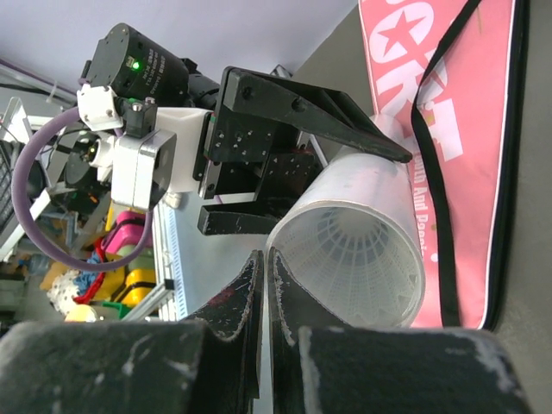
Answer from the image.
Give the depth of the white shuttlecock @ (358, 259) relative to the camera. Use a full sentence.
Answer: From where the picture was taken, the white shuttlecock @ (358, 259) is about 174 mm away.
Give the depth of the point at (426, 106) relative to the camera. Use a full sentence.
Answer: From where the picture was taken, the point at (426, 106) is about 465 mm away.
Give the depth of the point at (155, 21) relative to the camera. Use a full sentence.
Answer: From where the picture was taken, the point at (155, 21) is about 613 mm away.
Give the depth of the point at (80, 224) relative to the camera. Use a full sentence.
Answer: From where the picture was taken, the point at (80, 224) is about 3525 mm away.
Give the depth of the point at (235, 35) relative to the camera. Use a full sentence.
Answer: From where the picture was taken, the point at (235, 35) is about 672 mm away.
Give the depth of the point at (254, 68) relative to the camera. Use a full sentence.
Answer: From where the picture was taken, the point at (254, 68) is about 741 mm away.
